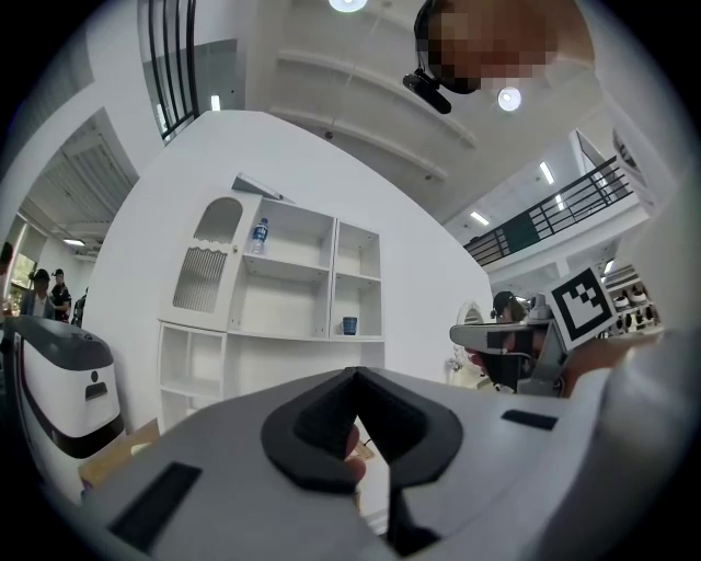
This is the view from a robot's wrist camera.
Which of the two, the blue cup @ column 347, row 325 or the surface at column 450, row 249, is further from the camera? the surface at column 450, row 249
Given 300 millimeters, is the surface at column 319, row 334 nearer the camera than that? no
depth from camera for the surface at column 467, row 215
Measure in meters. 4.099 meters
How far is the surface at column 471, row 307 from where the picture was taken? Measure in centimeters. 145.3 centimeters
